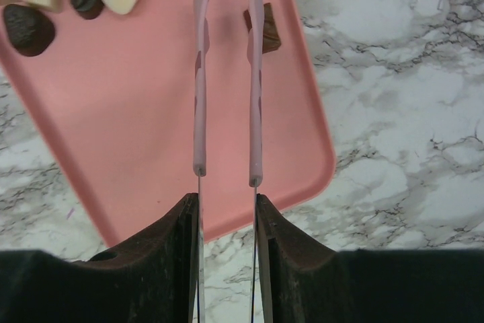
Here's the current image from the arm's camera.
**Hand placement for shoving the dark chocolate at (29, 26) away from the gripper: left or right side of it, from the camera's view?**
Right.

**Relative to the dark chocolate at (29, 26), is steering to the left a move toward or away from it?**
Toward.

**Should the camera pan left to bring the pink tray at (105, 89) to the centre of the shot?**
Yes.

